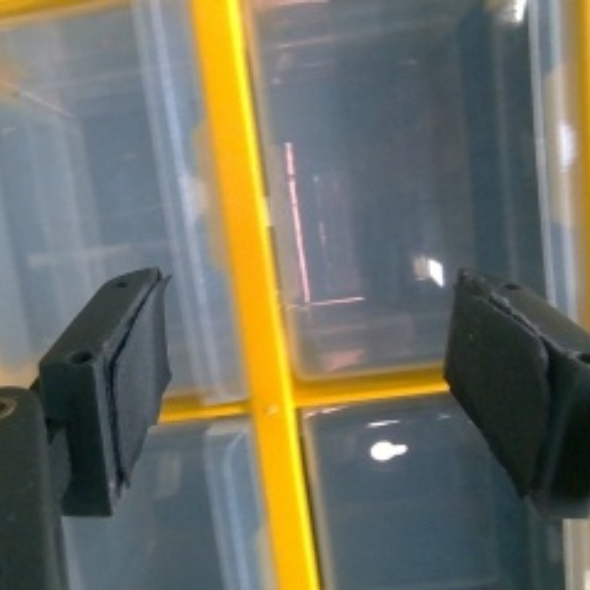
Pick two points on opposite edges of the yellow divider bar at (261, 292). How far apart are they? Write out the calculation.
Physical span ≈ 1.1 cm
Edge pixels: (237, 296), (276, 291)
Span in the image = sqrt((276 - 237)^2 + (296 - 291)^2) = 39 px
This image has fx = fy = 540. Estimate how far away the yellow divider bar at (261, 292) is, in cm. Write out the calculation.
Distance from the camera = focal length * physical span / span in the image = 540 * 1.1 / 39 = 15.2 cm
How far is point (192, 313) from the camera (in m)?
0.15
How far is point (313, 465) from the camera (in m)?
0.16
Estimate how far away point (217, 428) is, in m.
0.15
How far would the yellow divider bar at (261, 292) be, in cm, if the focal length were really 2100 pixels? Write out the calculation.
Distance from the camera = focal length * physical span / span in the image = 2100 * 1.1 / 39 = 59.2 cm
